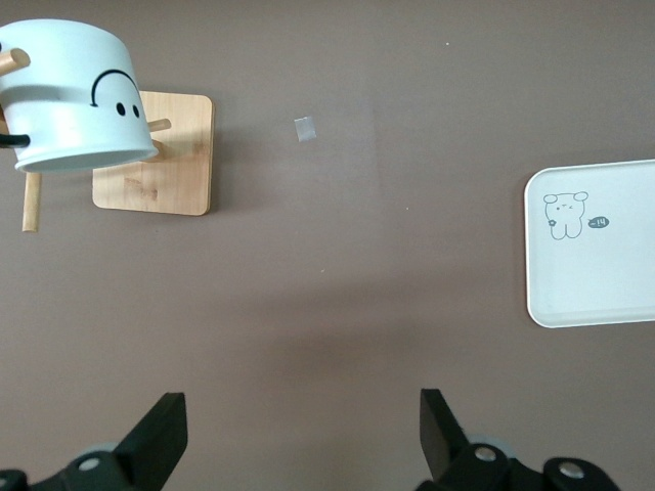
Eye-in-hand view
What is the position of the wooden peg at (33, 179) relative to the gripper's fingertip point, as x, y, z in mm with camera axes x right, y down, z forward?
(-229, -119, 151)

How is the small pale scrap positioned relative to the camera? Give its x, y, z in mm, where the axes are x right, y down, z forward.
(-34, -161, 534)

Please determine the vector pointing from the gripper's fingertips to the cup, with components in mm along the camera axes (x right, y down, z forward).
(-161, -158, 95)

